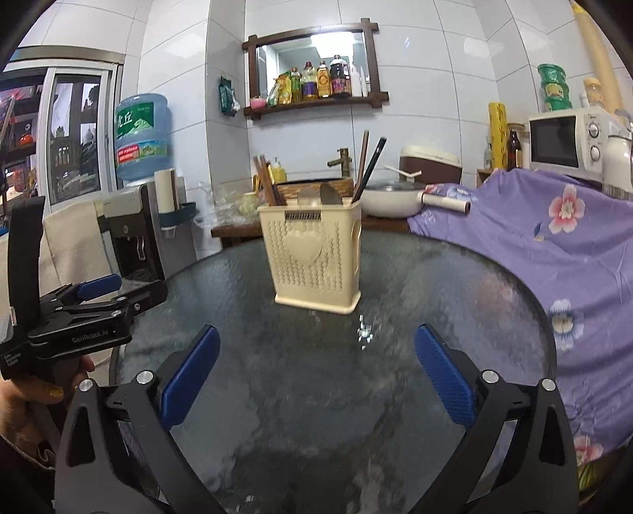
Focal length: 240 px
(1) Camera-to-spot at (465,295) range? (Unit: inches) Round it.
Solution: I'd estimate 14 inches.
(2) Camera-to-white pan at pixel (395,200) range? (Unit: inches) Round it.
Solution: I'd estimate 32 inches.
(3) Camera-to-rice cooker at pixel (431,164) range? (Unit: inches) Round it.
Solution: I'd estimate 36 inches.
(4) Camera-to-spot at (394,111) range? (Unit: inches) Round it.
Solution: I'd estimate 42 inches.
